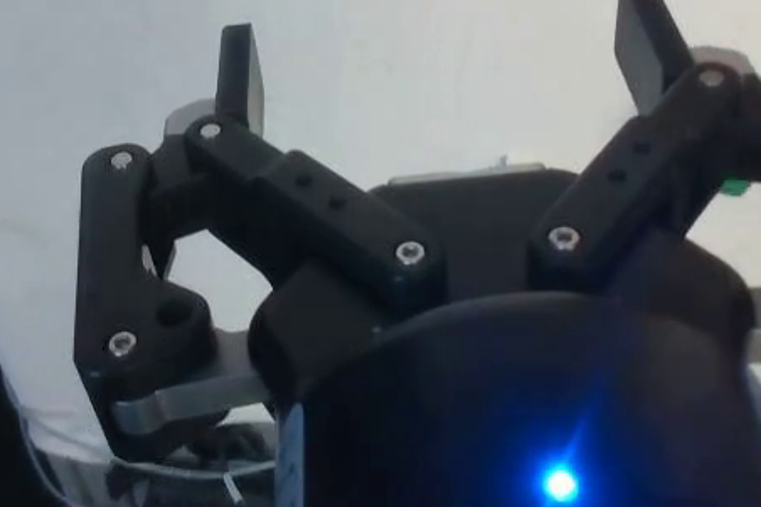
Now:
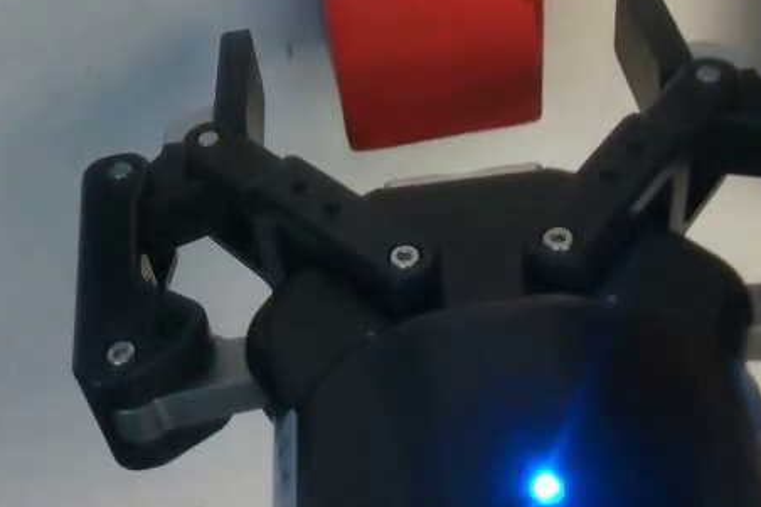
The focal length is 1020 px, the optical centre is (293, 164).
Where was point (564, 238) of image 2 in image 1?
moved
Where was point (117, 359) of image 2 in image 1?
moved
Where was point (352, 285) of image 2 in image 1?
moved
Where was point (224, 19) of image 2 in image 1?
out of view
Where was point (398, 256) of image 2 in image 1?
moved
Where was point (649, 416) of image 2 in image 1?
on the gripper
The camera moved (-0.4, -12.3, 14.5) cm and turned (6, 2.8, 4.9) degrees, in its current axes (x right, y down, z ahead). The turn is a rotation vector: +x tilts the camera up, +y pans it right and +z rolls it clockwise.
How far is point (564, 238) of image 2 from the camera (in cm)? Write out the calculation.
Match in image 1: it moved, so can't triangulate
Depth by eye ≈ 13.4 cm
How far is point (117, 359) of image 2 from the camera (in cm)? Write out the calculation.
Match in image 1: it moved, so can't triangulate
Depth by eye ≈ 14.2 cm
